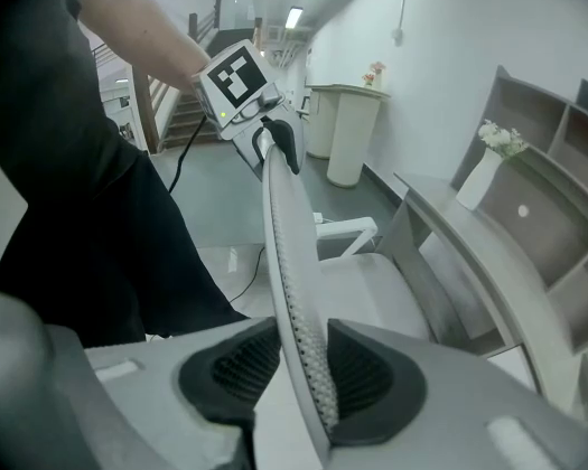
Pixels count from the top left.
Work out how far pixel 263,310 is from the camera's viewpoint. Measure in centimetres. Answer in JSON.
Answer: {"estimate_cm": 88.3}
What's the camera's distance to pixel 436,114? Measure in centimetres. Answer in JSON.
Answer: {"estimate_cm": 70.4}
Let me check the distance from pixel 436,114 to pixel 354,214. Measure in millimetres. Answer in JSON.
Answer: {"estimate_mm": 858}
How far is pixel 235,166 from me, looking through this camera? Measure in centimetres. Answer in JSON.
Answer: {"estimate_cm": 157.1}
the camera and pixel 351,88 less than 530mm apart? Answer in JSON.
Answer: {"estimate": false}
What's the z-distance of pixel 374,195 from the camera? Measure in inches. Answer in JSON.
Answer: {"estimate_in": 50.9}
